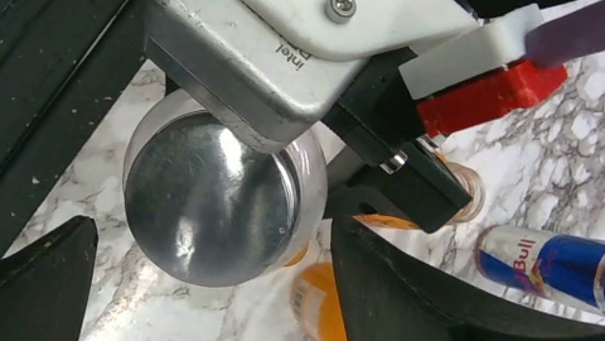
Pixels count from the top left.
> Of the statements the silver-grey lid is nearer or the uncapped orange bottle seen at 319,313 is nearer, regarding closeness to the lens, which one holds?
the silver-grey lid is nearer
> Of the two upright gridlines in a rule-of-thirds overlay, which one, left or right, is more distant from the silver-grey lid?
right
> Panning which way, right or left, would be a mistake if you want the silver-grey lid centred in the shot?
right
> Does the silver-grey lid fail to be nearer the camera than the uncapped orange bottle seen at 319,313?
no
